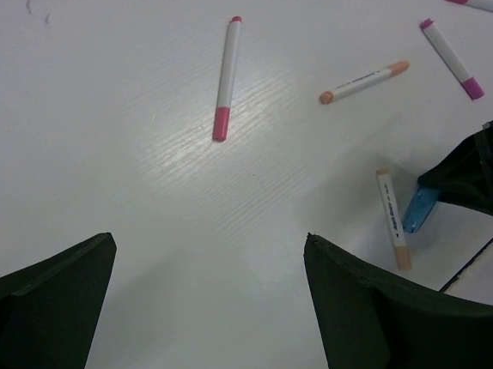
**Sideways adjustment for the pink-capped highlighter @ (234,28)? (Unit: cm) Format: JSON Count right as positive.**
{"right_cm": 2.1}

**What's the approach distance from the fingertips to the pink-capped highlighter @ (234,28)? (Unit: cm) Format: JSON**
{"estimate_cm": 25.8}

